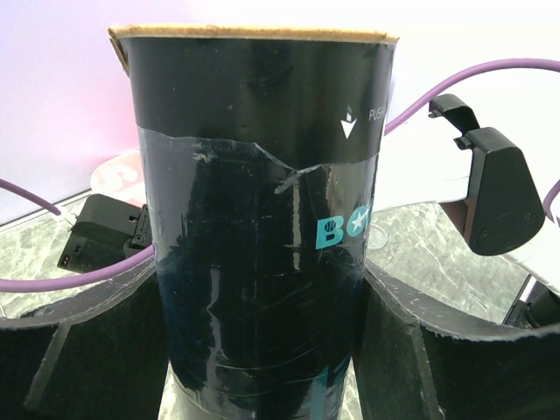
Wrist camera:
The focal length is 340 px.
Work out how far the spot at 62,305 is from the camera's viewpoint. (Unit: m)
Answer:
Roughly 0.081 m.
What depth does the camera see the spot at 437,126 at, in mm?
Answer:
Around 271 mm.
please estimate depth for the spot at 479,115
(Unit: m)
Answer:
The spot at 479,115 sits about 0.718 m away.
